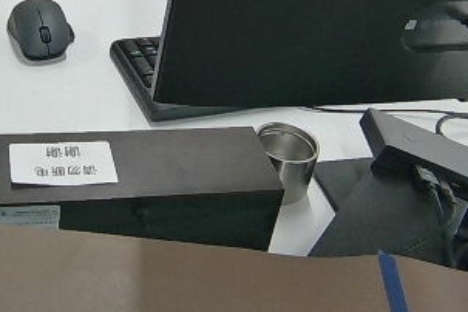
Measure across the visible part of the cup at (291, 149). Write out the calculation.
Physical size ~ 6.3 cm
Opposite edges: (281, 123), (307, 189)
Apparent size = sqrt((307 - 281)**2 + (189 - 123)**2) = 71 px
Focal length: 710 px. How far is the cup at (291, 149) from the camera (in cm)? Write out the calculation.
Depth = focal length * physical size / apparent size = 710 * 6.3 / 71 = 63.0 cm
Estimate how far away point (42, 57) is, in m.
0.793
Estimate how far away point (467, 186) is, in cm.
61.8
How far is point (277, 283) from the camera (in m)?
0.424
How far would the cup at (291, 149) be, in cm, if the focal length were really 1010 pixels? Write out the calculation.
Depth = focal length * physical size / apparent size = 1010 * 6.3 / 71 = 89.6 cm
